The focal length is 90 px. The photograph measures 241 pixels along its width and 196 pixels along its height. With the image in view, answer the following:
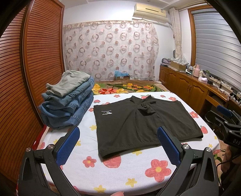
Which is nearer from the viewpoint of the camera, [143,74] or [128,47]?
[128,47]

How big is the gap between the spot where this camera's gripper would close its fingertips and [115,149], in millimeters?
132

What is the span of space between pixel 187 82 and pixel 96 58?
185.9cm

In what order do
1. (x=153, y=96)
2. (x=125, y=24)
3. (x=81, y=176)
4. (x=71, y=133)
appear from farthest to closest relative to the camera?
(x=125, y=24) > (x=153, y=96) > (x=81, y=176) > (x=71, y=133)

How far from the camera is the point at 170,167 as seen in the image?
0.167 meters

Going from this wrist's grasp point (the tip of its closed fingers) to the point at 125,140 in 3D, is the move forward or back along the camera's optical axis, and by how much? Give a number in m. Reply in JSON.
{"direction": "forward", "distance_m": 0.121}

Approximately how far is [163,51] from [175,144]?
2439mm

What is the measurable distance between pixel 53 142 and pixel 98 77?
1949mm

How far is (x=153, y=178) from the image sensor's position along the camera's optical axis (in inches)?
5.88

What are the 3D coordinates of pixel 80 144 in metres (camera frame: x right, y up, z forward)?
(-0.109, -0.127, 0.239)

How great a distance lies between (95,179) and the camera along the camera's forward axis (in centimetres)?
15.3

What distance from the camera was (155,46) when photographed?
5.893ft

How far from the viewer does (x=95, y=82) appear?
1362 mm

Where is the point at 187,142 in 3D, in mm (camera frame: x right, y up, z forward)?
(227, -133, 220)

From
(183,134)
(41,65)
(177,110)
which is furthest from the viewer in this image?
(41,65)

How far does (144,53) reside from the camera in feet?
6.136

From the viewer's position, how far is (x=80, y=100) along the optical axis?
34.1 centimetres

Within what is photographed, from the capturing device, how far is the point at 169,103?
0.426 meters

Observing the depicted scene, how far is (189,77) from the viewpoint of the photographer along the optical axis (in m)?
1.188

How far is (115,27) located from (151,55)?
41.07 inches

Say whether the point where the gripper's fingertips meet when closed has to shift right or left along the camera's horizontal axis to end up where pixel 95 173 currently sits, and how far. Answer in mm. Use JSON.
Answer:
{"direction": "left", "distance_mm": 52}

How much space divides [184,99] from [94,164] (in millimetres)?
1710

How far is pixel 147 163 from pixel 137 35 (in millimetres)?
2224

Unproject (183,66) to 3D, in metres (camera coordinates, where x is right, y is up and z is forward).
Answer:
(1.312, 0.710, 1.434)

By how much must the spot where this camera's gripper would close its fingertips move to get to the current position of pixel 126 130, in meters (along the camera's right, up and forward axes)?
(0.027, -0.056, 0.153)

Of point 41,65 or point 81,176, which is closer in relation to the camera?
point 81,176

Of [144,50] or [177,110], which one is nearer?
[177,110]
